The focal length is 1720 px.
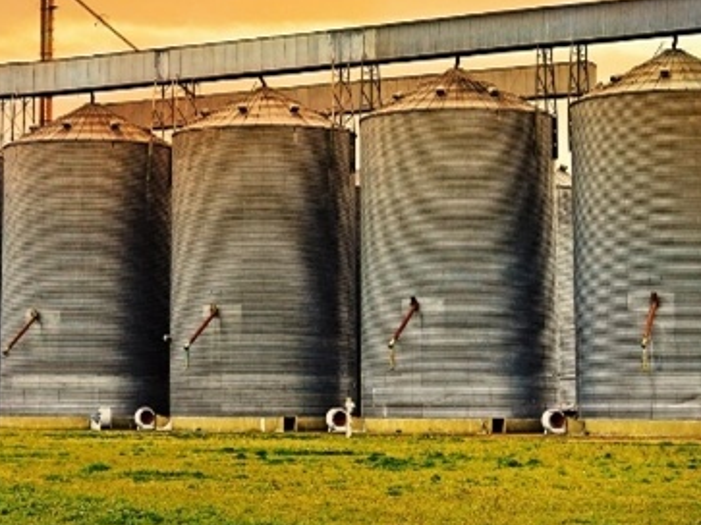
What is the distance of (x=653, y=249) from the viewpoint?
8019 centimetres

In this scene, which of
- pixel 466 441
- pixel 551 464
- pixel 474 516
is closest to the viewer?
pixel 474 516

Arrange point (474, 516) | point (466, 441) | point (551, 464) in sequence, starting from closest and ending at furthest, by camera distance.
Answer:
1. point (474, 516)
2. point (551, 464)
3. point (466, 441)

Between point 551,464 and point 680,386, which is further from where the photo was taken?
point 680,386

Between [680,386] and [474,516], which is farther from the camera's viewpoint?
[680,386]

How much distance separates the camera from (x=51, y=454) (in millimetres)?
66167

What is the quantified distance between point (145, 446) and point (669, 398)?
24.3 m

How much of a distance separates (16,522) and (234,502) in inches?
269

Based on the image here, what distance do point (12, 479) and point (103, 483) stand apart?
317cm

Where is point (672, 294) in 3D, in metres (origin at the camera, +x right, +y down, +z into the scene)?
(14.80, 1.45, 79.62)

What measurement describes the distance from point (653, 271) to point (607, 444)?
1126 cm

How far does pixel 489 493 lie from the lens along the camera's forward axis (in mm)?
46924

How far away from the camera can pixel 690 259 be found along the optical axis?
7962cm

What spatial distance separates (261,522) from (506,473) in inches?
670

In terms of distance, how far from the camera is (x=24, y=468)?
57.2 meters

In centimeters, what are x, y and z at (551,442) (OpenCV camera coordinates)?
(857, 770, 7426)

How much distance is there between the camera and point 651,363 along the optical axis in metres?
79.9

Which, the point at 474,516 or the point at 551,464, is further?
the point at 551,464

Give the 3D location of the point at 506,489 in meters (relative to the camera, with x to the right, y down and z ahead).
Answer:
(4.32, 6.26, 48.06)

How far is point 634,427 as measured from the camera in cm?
8004

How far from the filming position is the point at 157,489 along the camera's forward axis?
158ft

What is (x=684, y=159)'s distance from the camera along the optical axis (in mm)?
80160

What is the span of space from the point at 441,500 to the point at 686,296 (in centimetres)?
3761
